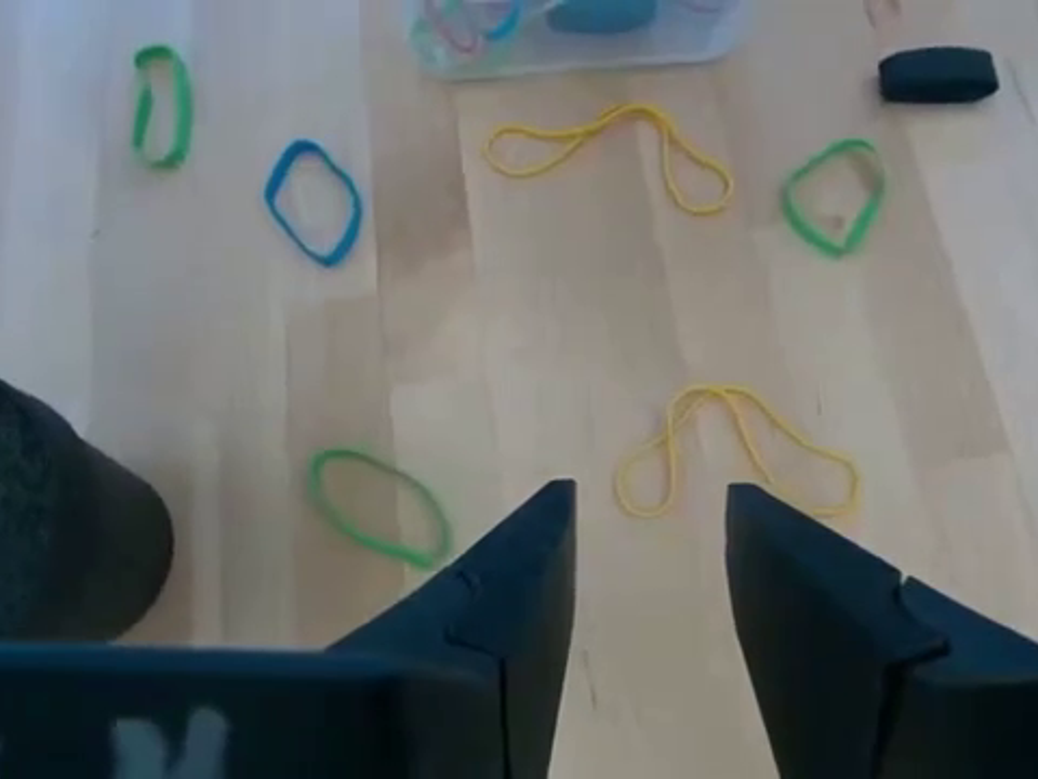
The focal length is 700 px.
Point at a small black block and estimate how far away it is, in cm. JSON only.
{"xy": [943, 74], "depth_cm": 36.0}
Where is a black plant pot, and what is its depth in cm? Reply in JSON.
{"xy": [20, 526], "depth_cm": 23.1}
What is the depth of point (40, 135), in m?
0.369
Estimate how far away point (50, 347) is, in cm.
33.6
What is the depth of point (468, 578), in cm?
7.3
